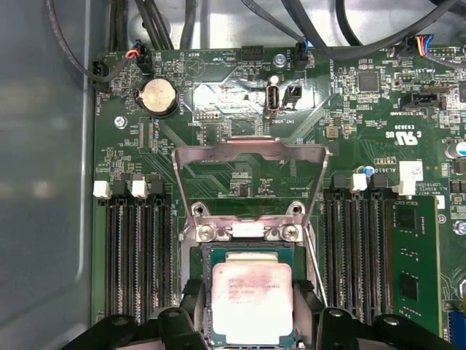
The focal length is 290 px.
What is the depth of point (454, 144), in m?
0.164
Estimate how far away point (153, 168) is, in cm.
16.9
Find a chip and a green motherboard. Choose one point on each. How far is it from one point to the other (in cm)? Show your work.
Chip: pixel (368, 78), depth ≈ 16.9 cm
Green motherboard: pixel (386, 111), depth ≈ 16.7 cm
Gap in the image plane ≈ 2.2 cm
Depth gap = 16.9 − 16.7 = 0.2 cm
Distance = √(gap in the image plane² + depth gap²) = √(2.2² + 0.2²) = 2.2 cm
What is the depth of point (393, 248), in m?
0.153
